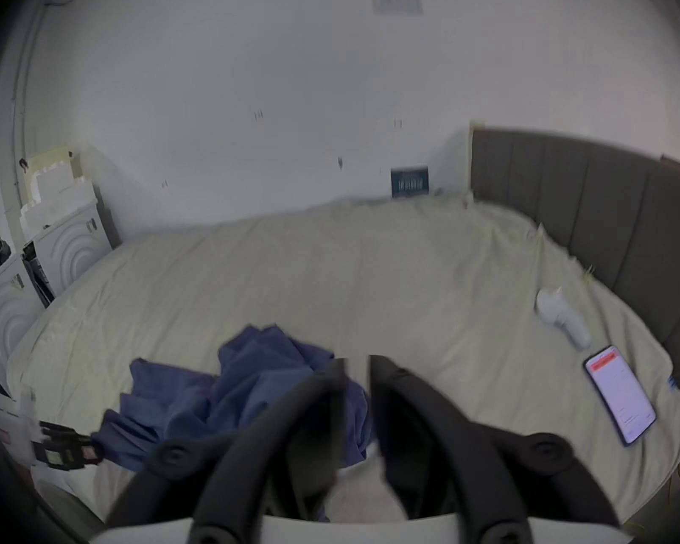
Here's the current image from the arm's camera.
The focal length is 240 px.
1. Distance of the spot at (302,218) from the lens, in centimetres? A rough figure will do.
About 89 centimetres.
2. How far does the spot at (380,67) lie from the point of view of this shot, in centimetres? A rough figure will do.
The camera is 75 centimetres from the spot at (380,67).
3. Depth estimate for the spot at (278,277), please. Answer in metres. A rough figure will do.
Close to 0.54 metres.
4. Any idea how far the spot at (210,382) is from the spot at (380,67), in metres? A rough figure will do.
Roughly 1.17 metres.
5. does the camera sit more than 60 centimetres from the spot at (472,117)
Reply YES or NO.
YES
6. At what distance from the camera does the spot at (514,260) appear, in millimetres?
It's about 429 millimetres away.
